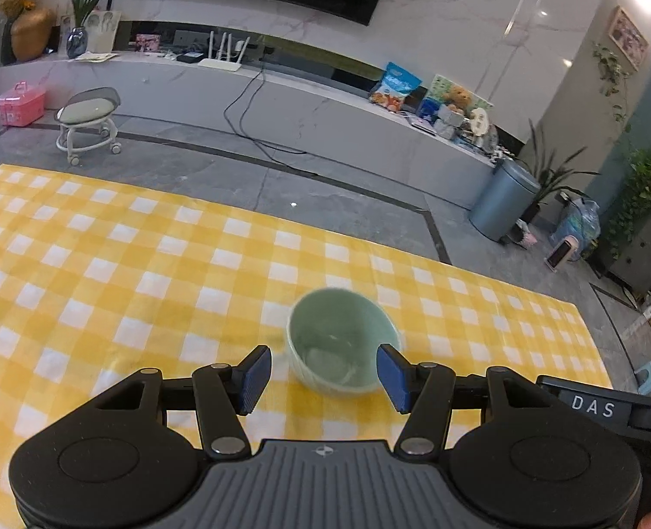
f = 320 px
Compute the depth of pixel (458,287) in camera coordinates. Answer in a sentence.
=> The depth of pixel (458,287) is 416 millimeters.
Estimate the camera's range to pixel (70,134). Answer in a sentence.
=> Along the camera's viewing axis, pixel (70,134) is 793 millimeters out.
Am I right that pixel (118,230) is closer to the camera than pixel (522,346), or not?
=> yes
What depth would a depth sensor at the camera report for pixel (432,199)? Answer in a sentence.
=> In camera coordinates, pixel (432,199) has a depth of 1541 millimeters.
